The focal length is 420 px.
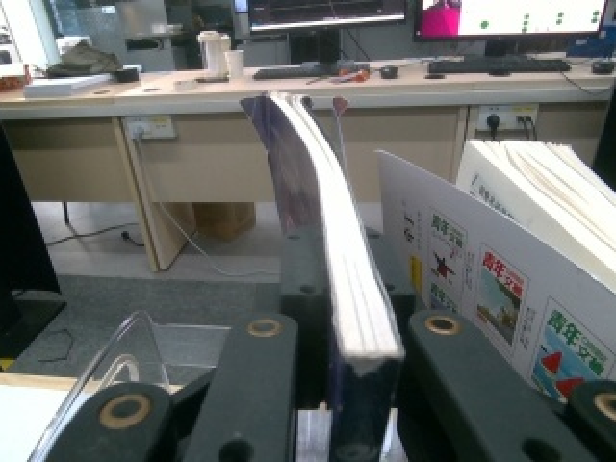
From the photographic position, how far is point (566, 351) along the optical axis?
120 millimetres

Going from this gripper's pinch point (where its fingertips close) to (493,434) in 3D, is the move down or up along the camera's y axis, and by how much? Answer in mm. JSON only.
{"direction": "down", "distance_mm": 17}

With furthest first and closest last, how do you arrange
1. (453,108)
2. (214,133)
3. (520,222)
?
1. (214,133)
2. (453,108)
3. (520,222)

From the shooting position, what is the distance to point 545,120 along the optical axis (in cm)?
129.3

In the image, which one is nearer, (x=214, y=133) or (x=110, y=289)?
(x=214, y=133)

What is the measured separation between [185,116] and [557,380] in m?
1.442

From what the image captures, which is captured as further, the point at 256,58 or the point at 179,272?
the point at 256,58

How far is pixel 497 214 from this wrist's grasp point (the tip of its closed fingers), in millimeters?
65

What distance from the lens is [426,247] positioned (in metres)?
0.192

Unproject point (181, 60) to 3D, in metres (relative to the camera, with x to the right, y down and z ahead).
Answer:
(-1.348, -1.820, 4.410)

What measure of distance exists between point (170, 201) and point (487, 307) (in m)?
1.584

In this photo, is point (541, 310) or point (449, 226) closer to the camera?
point (541, 310)

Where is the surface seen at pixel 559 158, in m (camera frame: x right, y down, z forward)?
(0.109, -0.031, 0.185)

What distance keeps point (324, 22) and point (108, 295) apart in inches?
53.42

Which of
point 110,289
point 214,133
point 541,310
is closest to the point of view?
point 541,310

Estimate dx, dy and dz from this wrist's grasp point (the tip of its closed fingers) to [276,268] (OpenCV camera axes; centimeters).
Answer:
(-13.8, 15.0, 163.3)

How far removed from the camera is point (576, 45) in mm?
1505

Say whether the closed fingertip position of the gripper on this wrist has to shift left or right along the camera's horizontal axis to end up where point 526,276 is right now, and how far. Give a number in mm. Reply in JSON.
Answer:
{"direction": "right", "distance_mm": 63}

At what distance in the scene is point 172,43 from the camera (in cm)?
432.8

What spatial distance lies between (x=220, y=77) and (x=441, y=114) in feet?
2.740

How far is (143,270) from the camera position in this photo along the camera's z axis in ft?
5.857

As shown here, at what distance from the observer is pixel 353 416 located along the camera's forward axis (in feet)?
0.215

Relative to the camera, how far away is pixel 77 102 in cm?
142.1

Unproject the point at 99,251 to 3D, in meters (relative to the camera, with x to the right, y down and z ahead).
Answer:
(-0.997, 0.097, 1.955)

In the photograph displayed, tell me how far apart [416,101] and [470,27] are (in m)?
0.474

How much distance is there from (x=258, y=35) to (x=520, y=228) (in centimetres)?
171.0

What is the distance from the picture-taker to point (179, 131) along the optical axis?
1.442 m
